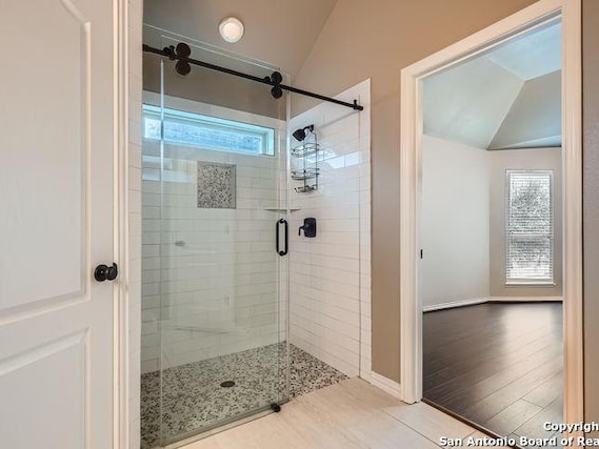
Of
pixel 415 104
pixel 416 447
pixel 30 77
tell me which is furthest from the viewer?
pixel 415 104

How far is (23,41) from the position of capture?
903mm

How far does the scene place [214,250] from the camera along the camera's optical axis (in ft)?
8.55

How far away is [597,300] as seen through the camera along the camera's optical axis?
127cm

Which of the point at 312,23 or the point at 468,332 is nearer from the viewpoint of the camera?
the point at 312,23

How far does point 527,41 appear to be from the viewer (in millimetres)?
2833

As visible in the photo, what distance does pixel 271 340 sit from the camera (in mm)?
2624

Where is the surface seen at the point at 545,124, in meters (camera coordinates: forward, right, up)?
(4.17, 3.29, 1.33)

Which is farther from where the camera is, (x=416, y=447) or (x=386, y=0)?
(x=386, y=0)

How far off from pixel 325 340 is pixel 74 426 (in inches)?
76.2

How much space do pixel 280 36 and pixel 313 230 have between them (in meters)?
1.72

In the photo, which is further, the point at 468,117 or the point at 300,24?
the point at 468,117

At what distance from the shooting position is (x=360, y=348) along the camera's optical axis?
2.38 meters

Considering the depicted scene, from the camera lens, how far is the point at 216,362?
2.46 m

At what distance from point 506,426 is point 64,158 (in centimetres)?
244

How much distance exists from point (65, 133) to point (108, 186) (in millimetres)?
233

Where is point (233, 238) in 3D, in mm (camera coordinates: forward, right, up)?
(2655, -551, -115)

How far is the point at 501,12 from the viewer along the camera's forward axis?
5.20ft

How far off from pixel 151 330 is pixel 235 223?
3.29 feet

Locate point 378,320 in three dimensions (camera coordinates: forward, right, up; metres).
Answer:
(2.25, 0.57, -0.69)

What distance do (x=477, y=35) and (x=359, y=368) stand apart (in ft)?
7.46

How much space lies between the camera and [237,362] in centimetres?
248

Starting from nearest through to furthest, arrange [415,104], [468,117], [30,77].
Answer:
[30,77]
[415,104]
[468,117]
